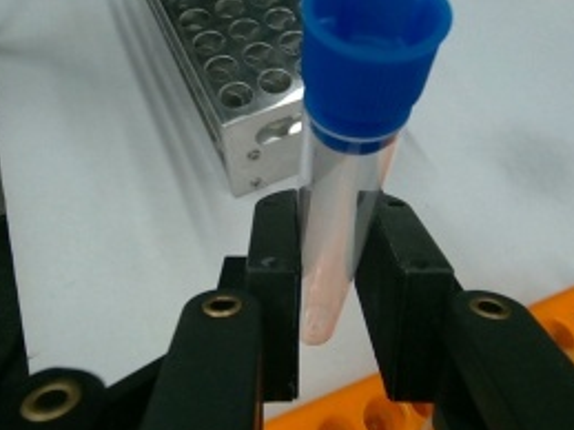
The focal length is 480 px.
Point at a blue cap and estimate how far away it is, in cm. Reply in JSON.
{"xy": [375, 9], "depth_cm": 5.7}
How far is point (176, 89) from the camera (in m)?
0.369
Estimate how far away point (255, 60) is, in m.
0.281
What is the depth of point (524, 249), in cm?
29.6
